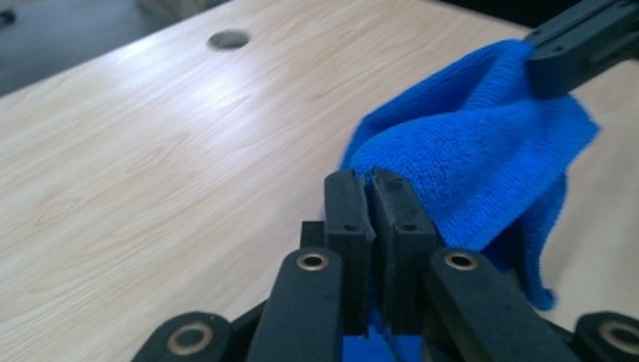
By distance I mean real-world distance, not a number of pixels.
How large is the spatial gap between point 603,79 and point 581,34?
32.0cm

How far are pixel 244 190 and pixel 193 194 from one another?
0.038 m

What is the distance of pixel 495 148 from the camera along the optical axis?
0.464 ft

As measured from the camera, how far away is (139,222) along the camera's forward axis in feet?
0.893

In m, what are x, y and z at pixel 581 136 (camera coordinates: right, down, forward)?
(0.104, -0.018, 0.149)

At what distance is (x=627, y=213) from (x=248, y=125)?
308mm

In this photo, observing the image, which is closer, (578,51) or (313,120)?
(578,51)

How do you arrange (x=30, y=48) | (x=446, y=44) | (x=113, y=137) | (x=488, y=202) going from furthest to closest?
(x=30, y=48) → (x=446, y=44) → (x=113, y=137) → (x=488, y=202)

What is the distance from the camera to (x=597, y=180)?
298 mm

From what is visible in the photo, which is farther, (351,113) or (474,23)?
(474,23)

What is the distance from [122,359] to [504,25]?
523mm

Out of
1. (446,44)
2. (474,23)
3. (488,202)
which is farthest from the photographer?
(474,23)

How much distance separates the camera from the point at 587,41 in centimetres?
14.1

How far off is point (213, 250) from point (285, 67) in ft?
0.754

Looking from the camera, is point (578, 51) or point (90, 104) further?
point (90, 104)

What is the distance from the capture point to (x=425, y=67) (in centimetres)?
40.7

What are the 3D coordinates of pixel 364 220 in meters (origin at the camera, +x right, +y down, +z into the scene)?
(0.010, 0.009, 0.084)

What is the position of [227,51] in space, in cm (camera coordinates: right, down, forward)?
(-10.5, -14.7, 43.3)

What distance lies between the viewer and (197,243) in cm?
26.0

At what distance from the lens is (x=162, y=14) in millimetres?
1797

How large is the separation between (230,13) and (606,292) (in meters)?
0.493

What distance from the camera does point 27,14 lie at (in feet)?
5.892

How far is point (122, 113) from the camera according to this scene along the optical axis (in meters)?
0.358
